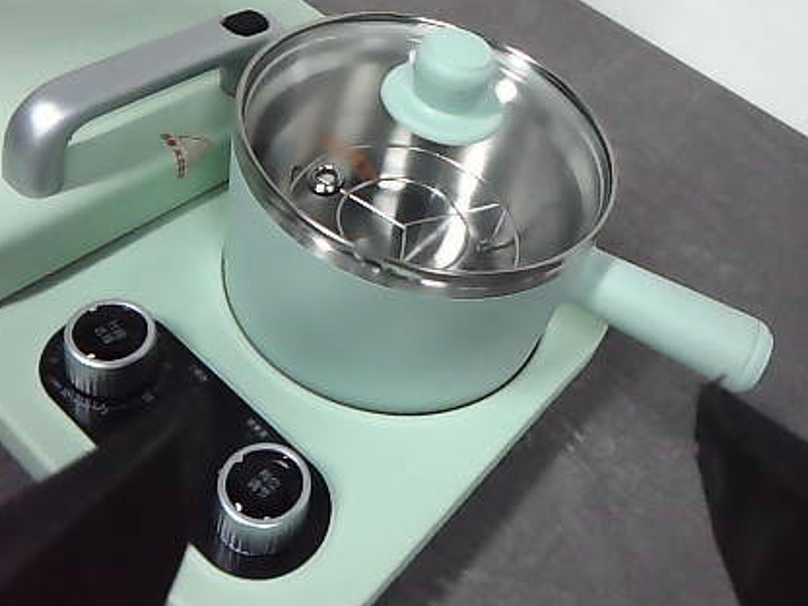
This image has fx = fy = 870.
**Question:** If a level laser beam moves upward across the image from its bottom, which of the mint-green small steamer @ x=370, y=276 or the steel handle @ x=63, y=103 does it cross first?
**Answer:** the mint-green small steamer

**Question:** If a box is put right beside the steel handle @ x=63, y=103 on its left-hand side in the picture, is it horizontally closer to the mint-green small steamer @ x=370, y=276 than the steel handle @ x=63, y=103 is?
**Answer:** no

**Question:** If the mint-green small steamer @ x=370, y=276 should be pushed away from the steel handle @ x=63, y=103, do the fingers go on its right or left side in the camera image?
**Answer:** left

